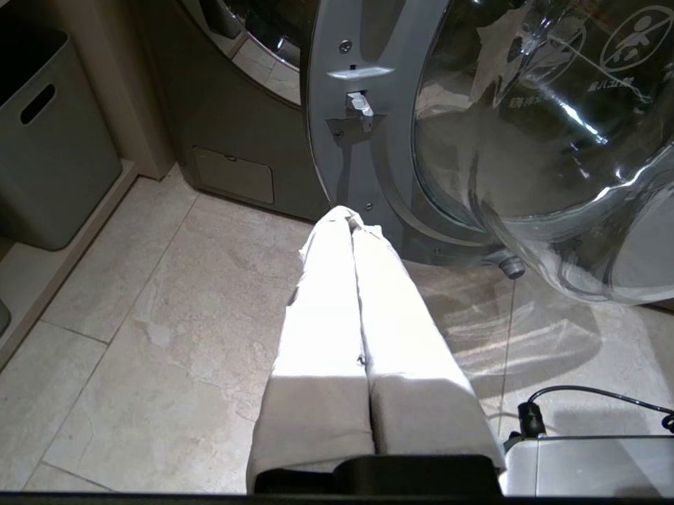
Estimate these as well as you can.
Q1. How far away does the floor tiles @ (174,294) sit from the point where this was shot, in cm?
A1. about 88.4 centimetres

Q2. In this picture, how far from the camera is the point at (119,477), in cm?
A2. about 70.1 centimetres

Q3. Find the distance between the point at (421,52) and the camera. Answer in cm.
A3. about 29.4 centimetres

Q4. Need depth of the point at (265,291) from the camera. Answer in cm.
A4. about 89.7 centimetres

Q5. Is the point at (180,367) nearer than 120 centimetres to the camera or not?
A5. yes

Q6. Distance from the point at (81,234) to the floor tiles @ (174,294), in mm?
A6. about 227 millimetres

